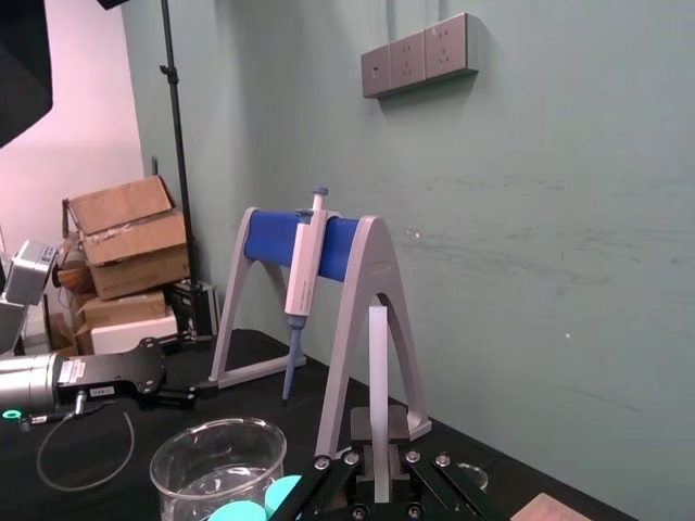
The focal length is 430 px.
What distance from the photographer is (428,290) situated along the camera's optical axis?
882 mm

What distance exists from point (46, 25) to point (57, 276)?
1.43m

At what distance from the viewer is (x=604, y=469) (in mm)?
658

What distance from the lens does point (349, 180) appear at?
1022 mm

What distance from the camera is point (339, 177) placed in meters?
1.05

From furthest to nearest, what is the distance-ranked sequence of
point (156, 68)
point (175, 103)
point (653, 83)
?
1. point (156, 68)
2. point (175, 103)
3. point (653, 83)

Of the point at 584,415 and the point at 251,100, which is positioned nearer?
the point at 584,415

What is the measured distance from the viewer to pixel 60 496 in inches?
17.16

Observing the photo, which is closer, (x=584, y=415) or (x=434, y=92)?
(x=584, y=415)

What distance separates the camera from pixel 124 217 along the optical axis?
1.70 m

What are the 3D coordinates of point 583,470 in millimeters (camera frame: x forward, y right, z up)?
(685, 375, -329)

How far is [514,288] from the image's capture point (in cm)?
73.0

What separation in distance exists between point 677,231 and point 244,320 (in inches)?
57.04

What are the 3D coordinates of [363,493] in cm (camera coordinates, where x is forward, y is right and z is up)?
(14.2, 0.4, -7.6)

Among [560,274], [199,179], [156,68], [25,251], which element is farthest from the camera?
[156,68]

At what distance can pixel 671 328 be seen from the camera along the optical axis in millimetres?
560

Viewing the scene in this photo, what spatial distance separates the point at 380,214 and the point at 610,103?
0.49m

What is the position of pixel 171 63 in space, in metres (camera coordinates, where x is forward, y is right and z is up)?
(1.065, -0.454, 0.513)

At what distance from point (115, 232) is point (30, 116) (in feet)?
2.17

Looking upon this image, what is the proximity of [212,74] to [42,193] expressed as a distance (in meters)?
1.33

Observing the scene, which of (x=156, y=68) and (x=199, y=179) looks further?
(x=156, y=68)

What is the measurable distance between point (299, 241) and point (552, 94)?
1.488 feet

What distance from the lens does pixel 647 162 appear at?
554mm
